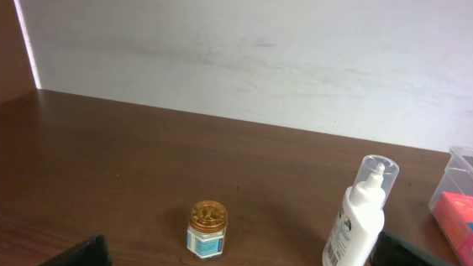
How far left or right should I steer the arm to line up with the box at pixel column 470, row 206?
A: 28.4 cm to the left B: 28.4 cm to the right
Answer:
B
the bottle at pixel column 358, row 226 less than 32 cm from the end effector fingertips
A: No B: Yes
Answer:
B
Say whether the arm needs to shift left or right to align with the jar at pixel column 207, row 226.
A: right B: left
Answer:
B
For this image, determine the depth of the jar at pixel column 207, row 226.
A: 14.1 cm B: 26.8 cm
Answer:
B
